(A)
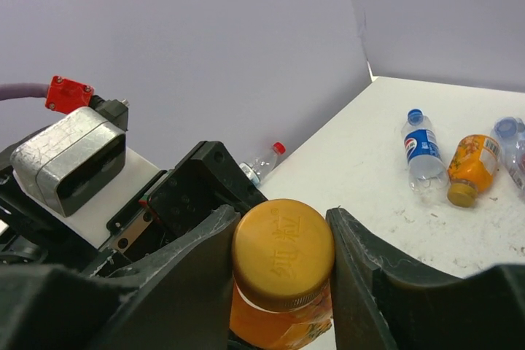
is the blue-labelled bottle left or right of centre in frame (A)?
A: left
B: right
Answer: B
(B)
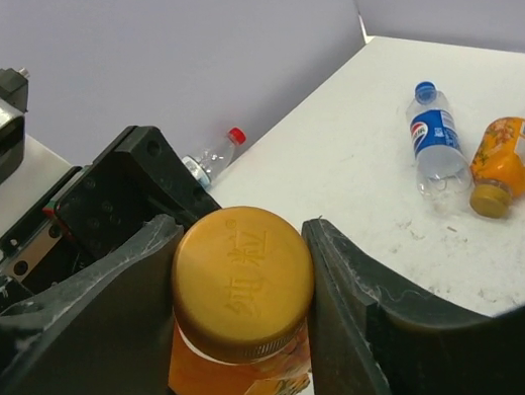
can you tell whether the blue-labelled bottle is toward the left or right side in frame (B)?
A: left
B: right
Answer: B
